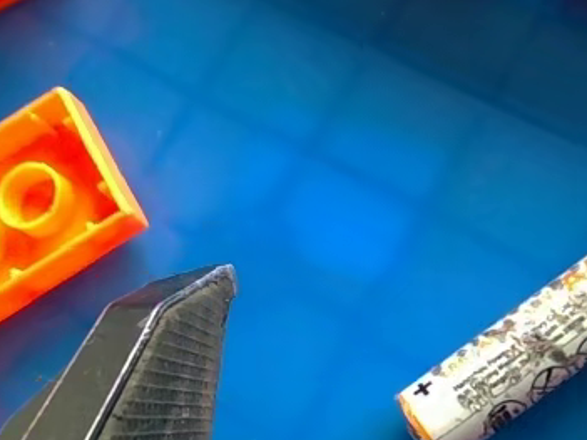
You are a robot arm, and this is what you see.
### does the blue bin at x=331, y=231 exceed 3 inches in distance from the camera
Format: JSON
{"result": true}

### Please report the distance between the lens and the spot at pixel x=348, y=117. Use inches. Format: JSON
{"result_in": 5.1}

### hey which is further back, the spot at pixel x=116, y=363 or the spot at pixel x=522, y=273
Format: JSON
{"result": "spot at pixel x=522, y=273"}

